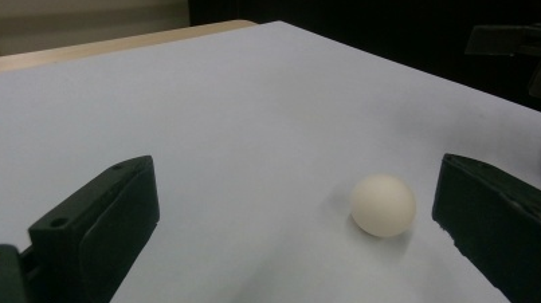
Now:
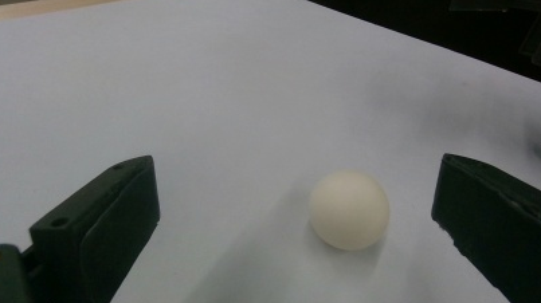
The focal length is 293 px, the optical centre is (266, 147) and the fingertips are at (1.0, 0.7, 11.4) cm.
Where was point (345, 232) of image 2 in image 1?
[381, 220]
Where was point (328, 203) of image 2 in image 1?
[366, 198]
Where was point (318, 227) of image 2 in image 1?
[358, 218]
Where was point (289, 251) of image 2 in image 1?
[333, 237]
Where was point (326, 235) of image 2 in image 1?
[365, 224]
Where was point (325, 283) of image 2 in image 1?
[364, 262]
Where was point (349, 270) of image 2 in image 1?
[383, 254]
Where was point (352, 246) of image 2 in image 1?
[386, 233]
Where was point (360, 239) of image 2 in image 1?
[393, 228]
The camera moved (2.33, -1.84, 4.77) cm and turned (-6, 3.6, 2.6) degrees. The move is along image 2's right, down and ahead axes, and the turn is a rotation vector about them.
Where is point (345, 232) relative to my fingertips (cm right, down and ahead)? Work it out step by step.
Same point in image 1: (381, 220)
Lens distortion: small
With the camera's turn undone = (381, 220) rotated by (6, -3.6, -2.6) degrees = (361, 182)
Disparity in y = 182 − 232 = -50 px
Pixels from centre = 182 − 147 = 35 px
Depth = (focal length × move down − pixels from centre × move ahead) ÷ disparity = (293 × (-1.84) − 35 × 4.77) ÷ (-50) = (-539.12 − 166.95) ÷ (-50) = -706.07 ÷ (-50) = 14.1 cm
Right of the camera = (x − centre x) × depth ÷ focal length = (345 − 266) × 14.1 ÷ 293 = 3.8 cm
Down from the camera = (y − centre y) × depth ÷ focal length = (232 − 147) × 14.1 ÷ 293 = 4.1 cm
From the fingertips = (right, down, depth) − fingertips = (3.8, 4.1, 14.1) − (1.0, 0.7, 11.4) = (2.8, 3.4, 2.7) cm
Would closing now pinch that exact spot? no
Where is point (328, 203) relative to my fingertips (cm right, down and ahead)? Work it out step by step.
Same point in image 1: (366, 198)
Lens distortion: small
With the camera's turn undone = (366, 198) rotated by (6, -3.6, -2.6) degrees = (346, 162)
Disparity in y = 162 − 203 = -41 px
Pixels from centre = 162 − 147 = 15 px
Depth = (focal length × move down − pixels from centre × move ahead) ÷ disparity = (293 × (-1.84) − 15 × 4.77) ÷ (-41) = (-539.12 − 71.55) ÷ (-41) = -610.67 ÷ (-41) = 14.9 cm
Right of the camera = (x − centre x) × depth ÷ focal length = (328 − 266) × 14.9 ÷ 293 = 3.2 cm
Down from the camera = (y − centre y) × depth ÷ focal length = (203 − 147) × 14.9 ÷ 293 = 2.8 cm
From the fingertips = (right, down, depth) − fingertips = (3.2, 2.8, 14.9) − (1.0, 0.7, 11.4) = (2.2, 2.1, 3.5) cm
Would closing now pinch that exact spot? no
